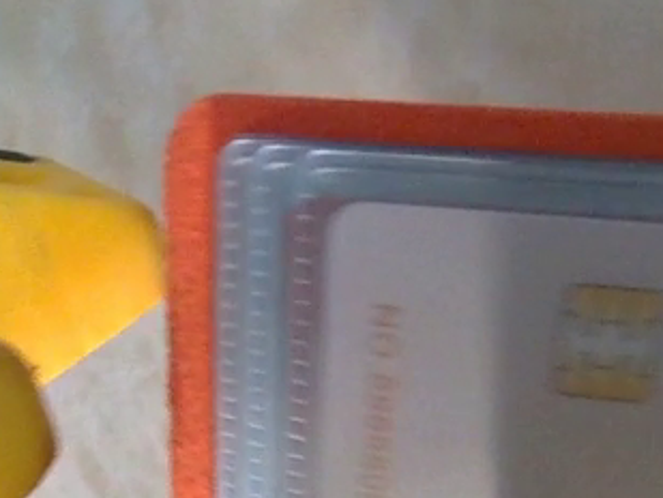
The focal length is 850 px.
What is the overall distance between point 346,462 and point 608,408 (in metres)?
0.03

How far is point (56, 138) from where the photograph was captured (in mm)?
257

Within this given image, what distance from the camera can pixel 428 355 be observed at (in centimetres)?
8.1

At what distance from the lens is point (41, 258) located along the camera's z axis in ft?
0.46

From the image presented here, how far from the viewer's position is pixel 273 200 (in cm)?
8.5

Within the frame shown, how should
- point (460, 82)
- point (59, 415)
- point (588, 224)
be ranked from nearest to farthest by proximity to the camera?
point (588, 224) < point (460, 82) < point (59, 415)

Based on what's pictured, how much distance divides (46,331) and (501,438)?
3.52 inches

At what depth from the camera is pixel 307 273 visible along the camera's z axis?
8.4 cm

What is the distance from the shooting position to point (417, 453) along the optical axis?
84 millimetres

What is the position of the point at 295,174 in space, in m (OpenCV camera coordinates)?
(-0.003, -0.007, 0.084)

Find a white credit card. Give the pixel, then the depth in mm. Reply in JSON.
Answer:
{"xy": [627, 458], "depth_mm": 78}

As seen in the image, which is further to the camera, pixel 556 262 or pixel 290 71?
pixel 290 71

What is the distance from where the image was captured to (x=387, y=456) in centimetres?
8.5

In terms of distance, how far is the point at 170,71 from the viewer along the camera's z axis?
0.20 m

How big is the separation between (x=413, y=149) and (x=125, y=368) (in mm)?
178

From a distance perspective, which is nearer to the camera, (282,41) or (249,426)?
(249,426)

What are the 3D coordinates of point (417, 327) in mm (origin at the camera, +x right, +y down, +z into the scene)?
(8, 8, 81)

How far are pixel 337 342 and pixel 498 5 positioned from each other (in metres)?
0.06
